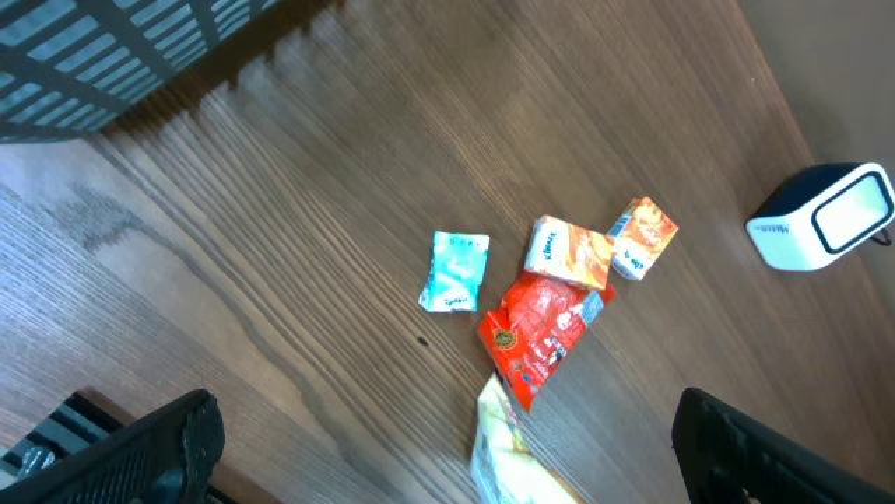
the red pouch left/right of gripper - Right.
TCP lateral offset to the orange carton at x=645, y=230 - Right: 203 mm.
end effector to the orange carton at x=645, y=230 axial - 360 mm.
